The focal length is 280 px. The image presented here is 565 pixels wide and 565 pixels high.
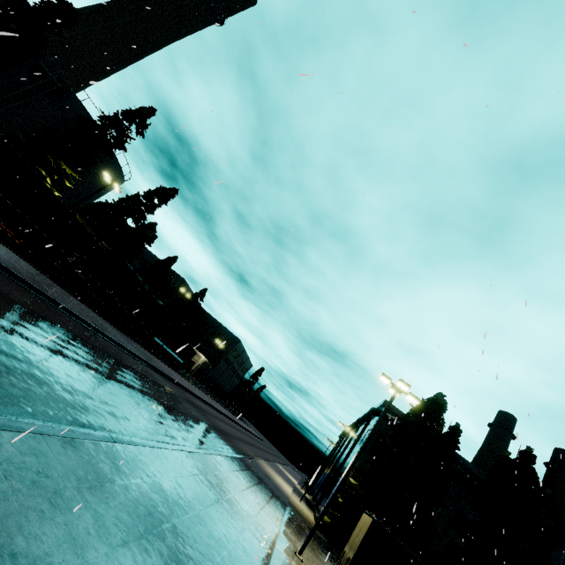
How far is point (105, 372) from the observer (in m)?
13.5

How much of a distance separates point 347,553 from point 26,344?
1588 centimetres

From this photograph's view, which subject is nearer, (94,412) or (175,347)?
(94,412)

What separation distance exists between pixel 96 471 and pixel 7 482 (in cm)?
218

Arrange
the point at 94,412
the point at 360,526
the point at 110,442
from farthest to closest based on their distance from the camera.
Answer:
the point at 360,526, the point at 94,412, the point at 110,442

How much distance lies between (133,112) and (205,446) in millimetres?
33696

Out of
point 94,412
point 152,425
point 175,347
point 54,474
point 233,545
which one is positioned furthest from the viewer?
point 175,347

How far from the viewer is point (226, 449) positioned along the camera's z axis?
2309 centimetres

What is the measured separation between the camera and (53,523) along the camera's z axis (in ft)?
13.1

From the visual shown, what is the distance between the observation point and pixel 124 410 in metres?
11.2

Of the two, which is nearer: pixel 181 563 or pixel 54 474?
pixel 54 474

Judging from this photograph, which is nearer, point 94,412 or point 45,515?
point 45,515

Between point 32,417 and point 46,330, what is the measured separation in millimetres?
7074

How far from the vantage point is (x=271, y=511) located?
15953 millimetres

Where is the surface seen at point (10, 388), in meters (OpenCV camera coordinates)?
(-6.13, 2.40, 6.36)

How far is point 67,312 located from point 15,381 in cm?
1254

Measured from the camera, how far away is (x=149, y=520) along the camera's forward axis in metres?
5.91

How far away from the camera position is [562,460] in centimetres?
3897

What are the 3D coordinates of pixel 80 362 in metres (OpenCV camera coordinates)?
(-8.46, 3.35, 11.85)

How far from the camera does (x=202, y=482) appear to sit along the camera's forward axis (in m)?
10.6

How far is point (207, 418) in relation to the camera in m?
29.4

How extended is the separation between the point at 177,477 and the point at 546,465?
182 ft

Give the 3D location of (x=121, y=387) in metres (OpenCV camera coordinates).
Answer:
(-7.72, 5.06, 13.54)
